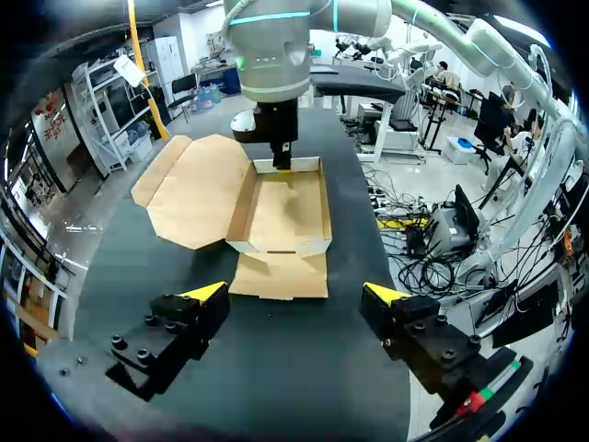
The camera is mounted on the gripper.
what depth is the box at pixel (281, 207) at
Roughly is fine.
36 centimeters

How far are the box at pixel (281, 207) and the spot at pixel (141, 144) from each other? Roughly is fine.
298 centimeters

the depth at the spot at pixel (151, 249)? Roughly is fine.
31 centimeters

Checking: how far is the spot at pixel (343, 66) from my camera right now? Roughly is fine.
162 centimeters

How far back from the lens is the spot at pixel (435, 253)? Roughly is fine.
89 centimeters

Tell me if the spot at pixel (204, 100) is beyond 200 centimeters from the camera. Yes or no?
yes

